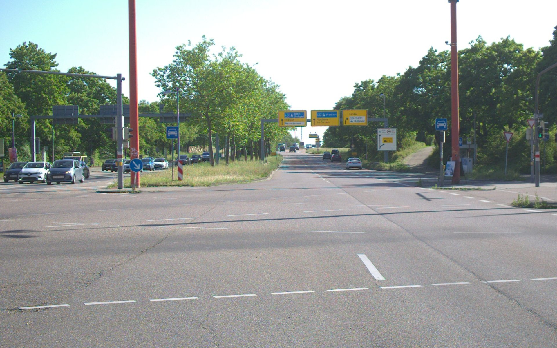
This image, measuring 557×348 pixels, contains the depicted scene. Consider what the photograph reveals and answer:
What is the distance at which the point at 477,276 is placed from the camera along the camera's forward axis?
13.0 m

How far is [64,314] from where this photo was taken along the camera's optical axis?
386 inches

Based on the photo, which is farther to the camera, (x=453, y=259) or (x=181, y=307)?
(x=453, y=259)

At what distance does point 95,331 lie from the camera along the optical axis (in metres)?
8.92

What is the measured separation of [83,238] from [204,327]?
9.68 metres

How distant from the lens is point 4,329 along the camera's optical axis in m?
9.09

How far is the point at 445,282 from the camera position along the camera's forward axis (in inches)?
488

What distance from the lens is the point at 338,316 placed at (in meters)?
9.72

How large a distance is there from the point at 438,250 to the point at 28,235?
8.04 metres

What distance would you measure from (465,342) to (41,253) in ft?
29.8

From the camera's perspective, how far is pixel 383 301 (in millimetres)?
10866

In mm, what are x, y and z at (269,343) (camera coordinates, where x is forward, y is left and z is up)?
(8439, 63, -1456)

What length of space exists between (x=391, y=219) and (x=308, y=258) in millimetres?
9450

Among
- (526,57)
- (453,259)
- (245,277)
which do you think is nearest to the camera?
(245,277)

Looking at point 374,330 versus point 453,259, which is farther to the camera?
point 453,259

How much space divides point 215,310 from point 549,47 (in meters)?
67.9

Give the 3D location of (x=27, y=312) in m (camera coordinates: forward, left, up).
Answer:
(10.16, 2.55, -1.44)

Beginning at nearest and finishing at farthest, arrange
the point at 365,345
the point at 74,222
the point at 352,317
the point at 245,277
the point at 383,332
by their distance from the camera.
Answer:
1. the point at 365,345
2. the point at 383,332
3. the point at 352,317
4. the point at 245,277
5. the point at 74,222

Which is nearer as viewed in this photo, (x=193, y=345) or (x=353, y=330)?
(x=193, y=345)

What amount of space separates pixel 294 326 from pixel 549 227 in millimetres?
13198

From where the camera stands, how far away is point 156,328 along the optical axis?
9.12 metres

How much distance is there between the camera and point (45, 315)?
9795mm

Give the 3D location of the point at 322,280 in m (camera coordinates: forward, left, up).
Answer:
(12.53, -0.58, -1.37)
